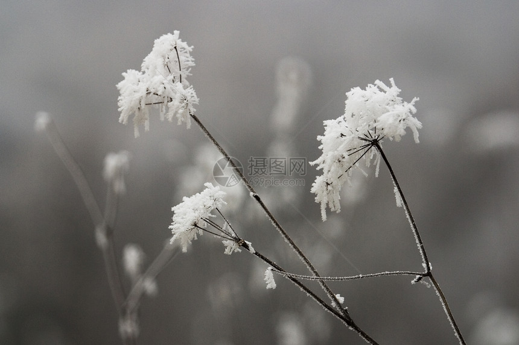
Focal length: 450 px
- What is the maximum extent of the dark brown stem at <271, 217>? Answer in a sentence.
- The longest measurement of the dark brown stem at <271, 217> is around 0.09 meters.
